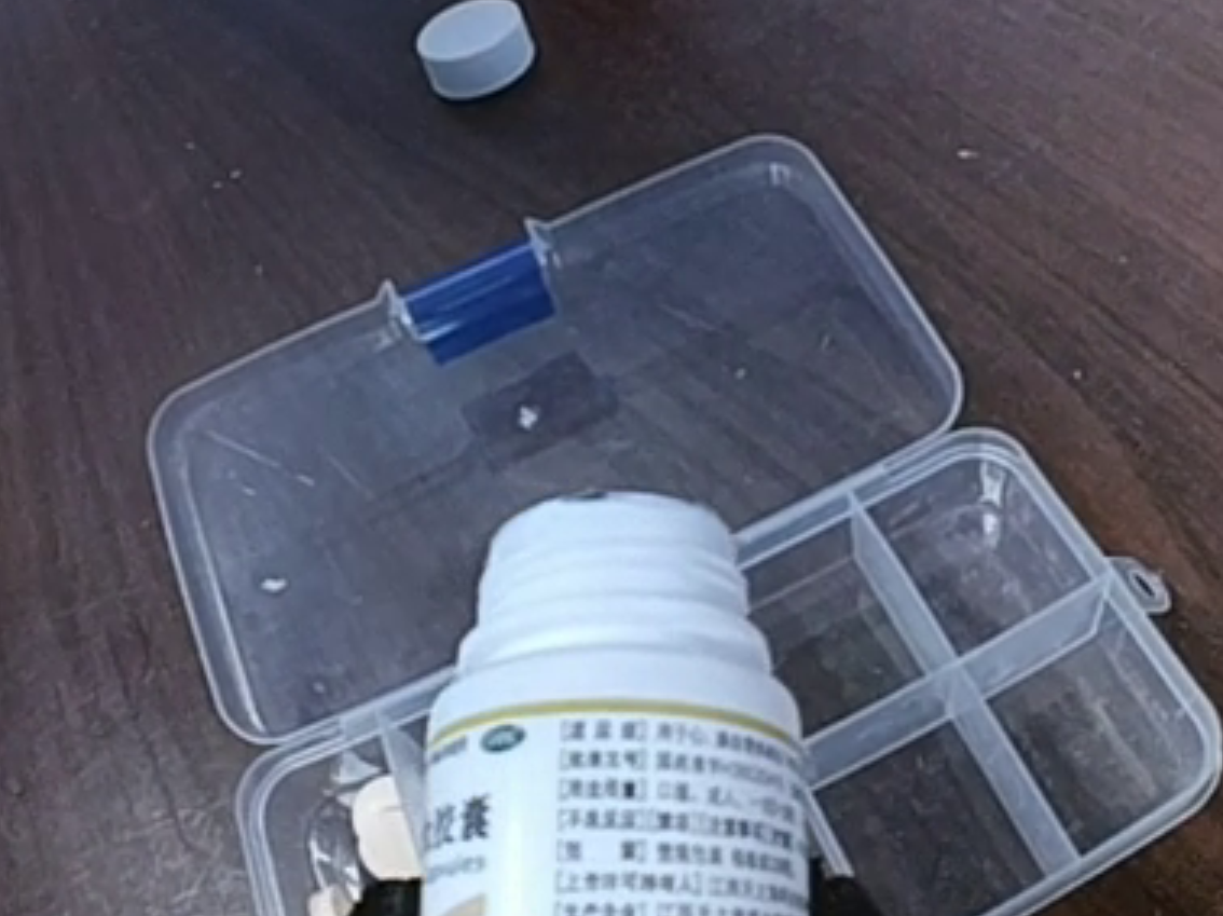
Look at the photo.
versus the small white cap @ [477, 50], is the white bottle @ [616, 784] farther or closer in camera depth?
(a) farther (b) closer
(b)
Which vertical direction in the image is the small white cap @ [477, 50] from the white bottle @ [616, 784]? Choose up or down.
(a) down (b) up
(b)
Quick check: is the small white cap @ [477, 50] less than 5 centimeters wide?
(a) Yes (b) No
(a)
